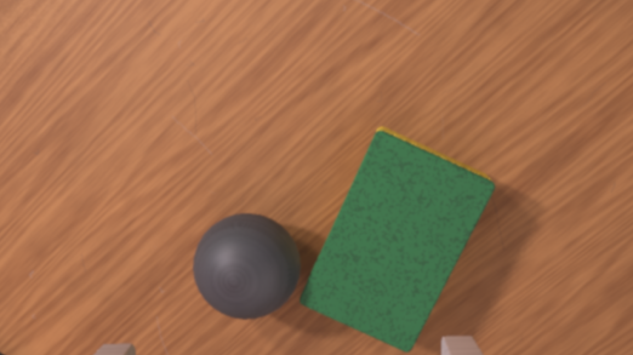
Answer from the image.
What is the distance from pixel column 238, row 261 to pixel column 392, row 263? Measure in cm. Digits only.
8
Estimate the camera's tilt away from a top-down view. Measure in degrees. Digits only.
11
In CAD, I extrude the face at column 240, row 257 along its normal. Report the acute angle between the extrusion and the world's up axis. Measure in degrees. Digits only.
25
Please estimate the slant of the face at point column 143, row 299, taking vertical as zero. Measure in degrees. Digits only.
90
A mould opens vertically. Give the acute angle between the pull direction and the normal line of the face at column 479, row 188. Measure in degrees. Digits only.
0
